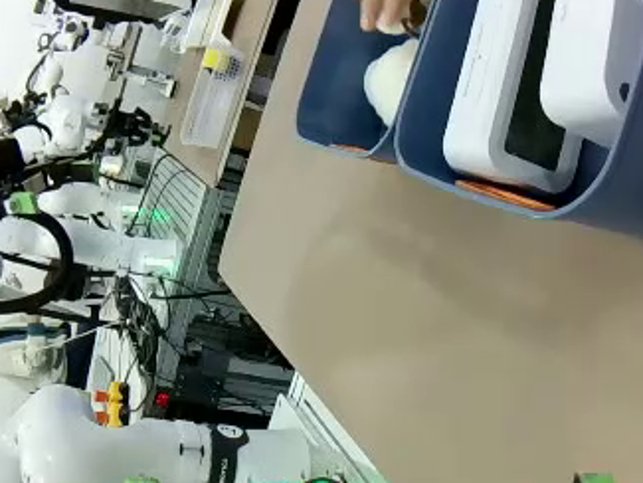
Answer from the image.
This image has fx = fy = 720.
**At what distance from the camera does the spot at (529, 10) appear? Tell me briefly.**
Roughly 38.3cm from the viewpoint.

**hey which is further back, the spot at (430, 361) or the spot at (139, 307)
Tell me briefly.**
I think the spot at (139, 307).

**depth from camera for the spot at (337, 373)
Tell me briefly.**
Somewhere near 64.9cm.

**Less than 1000cm between the lens and the spot at (12, 32)? Answer yes or no.**
Yes.

**camera to the spot at (590, 111) distance pls
Tell me briefly.**
The depth is 32.6cm.

**Compute the depth of the spot at (596, 436) in camera coordinates. Tell me briefly.**
The spot at (596, 436) sits about 36.2cm away.

